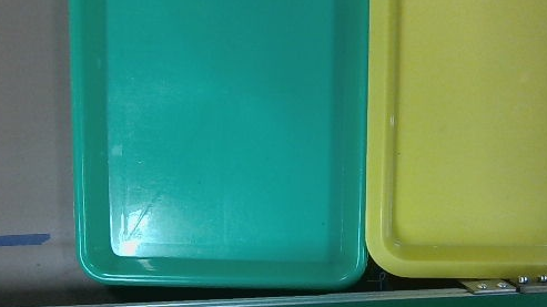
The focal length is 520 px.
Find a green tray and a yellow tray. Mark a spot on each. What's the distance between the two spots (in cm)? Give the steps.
Green tray: pixel (221, 73), depth ≈ 44.8 cm
Yellow tray: pixel (504, 112), depth ≈ 43.8 cm
Difference in the image plane ≈ 24.4 cm
Depth difference = 44.8 - 43.8 = 1.0 cm
Distance = √(difference in the image plane² + depth difference²) = √(24.4² + 1.0²) = 24.4 cm
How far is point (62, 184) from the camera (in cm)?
47.0
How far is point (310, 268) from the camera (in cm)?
45.3
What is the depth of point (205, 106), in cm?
45.2
